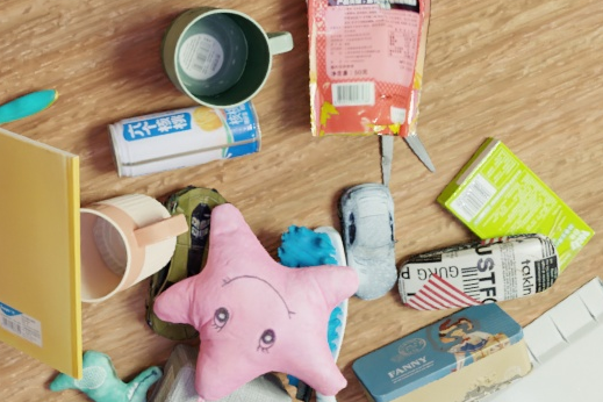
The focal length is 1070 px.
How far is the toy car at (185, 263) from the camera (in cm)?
103.1
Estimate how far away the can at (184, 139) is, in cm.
98.3
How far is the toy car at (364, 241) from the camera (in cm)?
106.7
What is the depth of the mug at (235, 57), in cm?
94.2
